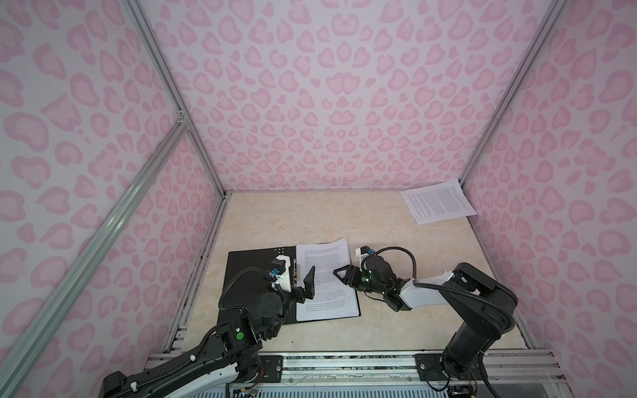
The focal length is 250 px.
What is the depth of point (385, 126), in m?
1.01
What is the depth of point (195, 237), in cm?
105.9
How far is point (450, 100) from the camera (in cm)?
93.5
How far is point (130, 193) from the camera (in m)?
0.68
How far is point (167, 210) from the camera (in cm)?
87.9
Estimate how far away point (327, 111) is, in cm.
96.4
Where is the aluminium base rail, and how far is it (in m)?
(500, 366), 0.762 m
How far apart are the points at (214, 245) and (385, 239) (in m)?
0.72
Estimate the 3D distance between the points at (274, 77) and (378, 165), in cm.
57.7
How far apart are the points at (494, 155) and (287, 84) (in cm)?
87.0
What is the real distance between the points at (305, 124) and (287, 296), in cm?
68.4
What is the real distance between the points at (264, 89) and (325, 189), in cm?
53.8
